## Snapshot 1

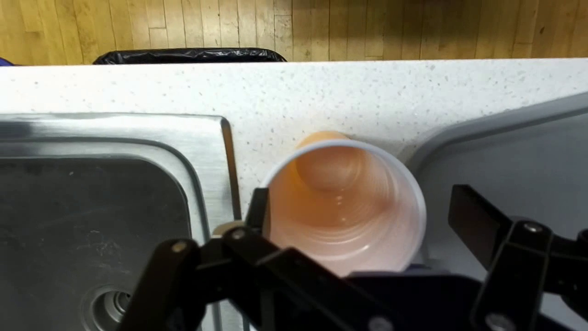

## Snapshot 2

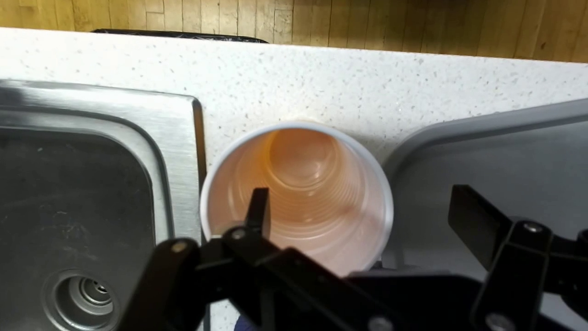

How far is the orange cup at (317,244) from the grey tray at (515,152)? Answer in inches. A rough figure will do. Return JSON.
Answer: {"value_in": 7}
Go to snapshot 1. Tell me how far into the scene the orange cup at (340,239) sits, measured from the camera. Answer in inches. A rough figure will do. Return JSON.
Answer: {"value_in": 9}
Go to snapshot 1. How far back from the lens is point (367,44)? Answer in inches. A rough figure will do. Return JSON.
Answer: {"value_in": 42}
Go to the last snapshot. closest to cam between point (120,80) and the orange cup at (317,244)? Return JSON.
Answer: {"value": "orange cup at (317,244)"}
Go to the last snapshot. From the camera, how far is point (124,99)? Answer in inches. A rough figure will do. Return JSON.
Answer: {"value_in": 11}
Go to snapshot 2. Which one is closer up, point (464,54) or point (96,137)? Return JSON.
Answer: {"value": "point (96,137)"}
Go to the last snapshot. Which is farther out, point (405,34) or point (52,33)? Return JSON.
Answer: {"value": "point (405,34)"}
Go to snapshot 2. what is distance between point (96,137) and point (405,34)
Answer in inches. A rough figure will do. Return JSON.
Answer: {"value_in": 39}
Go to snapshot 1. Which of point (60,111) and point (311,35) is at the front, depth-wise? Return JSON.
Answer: {"value": "point (60,111)"}
